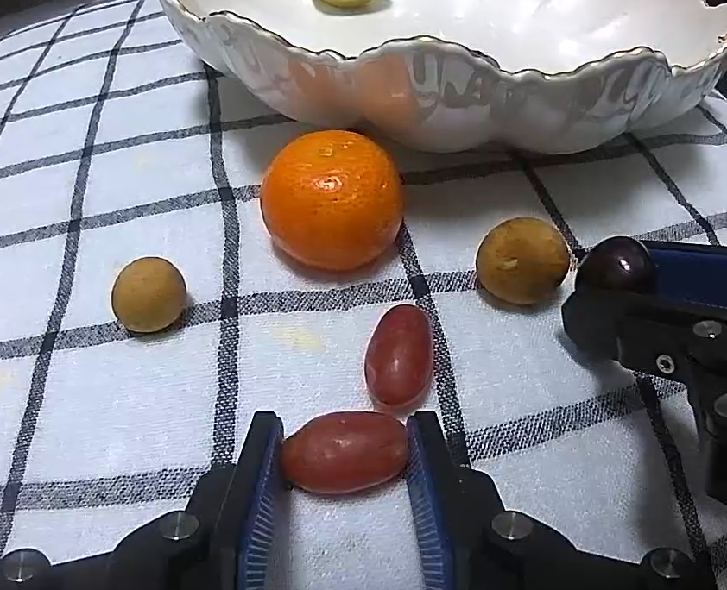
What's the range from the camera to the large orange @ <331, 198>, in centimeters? About 15 centimeters from the camera.
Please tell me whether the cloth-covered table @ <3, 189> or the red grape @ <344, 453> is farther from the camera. Probably the cloth-covered table.
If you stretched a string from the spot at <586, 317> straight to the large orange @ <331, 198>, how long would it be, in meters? 0.08 meters
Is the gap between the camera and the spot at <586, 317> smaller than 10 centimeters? no
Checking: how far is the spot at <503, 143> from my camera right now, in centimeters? The camera is 18 centimeters from the spot at <503, 143>.
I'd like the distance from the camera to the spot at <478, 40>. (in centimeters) Maybe 27 centimeters.
